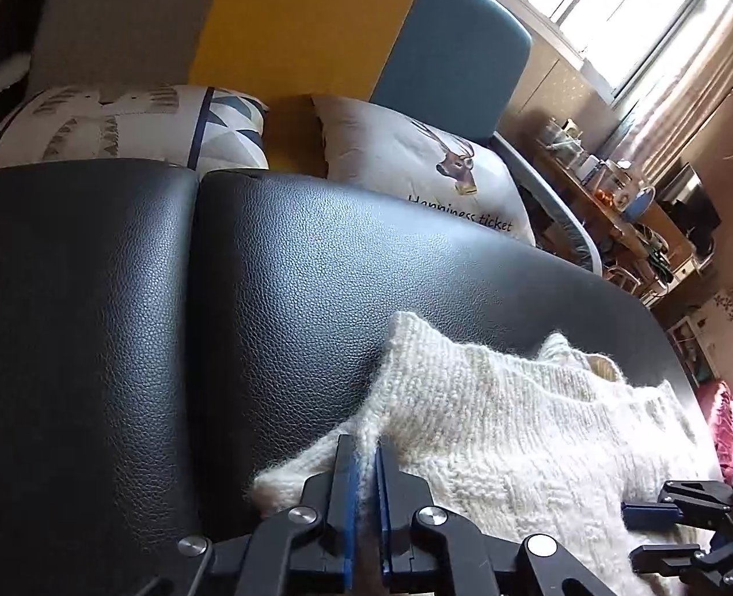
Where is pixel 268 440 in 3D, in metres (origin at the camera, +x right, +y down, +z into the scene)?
(-0.038, 0.054, 0.126)

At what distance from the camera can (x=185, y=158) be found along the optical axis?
39.3 centimetres

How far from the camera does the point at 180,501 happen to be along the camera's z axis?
0.097m

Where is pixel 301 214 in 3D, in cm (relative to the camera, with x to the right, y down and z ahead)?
(-4.2, -5.5, 22.5)

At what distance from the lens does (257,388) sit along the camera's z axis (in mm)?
138

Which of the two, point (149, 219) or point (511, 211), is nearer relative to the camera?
point (149, 219)

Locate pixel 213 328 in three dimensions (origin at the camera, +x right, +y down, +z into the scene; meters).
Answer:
(-0.068, 0.012, 0.149)

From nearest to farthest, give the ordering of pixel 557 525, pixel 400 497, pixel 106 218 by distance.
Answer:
pixel 400 497
pixel 557 525
pixel 106 218

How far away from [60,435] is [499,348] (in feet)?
0.821

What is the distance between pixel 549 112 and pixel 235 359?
57.64 inches

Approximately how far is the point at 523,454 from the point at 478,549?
0.325 ft

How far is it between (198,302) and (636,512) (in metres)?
0.277

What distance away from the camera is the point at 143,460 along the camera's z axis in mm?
99

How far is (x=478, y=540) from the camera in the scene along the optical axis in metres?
0.062

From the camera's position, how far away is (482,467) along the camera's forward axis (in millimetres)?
130

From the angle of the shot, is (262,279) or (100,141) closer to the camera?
(262,279)

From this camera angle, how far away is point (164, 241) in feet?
0.551

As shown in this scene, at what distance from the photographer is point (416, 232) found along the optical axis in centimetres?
27.4

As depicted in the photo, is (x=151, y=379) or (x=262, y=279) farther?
(x=262, y=279)

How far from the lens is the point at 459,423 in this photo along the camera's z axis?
144mm

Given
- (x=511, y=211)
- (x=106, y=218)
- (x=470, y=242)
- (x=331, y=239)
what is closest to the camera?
(x=106, y=218)

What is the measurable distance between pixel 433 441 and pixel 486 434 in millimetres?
29

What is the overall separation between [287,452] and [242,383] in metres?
0.034
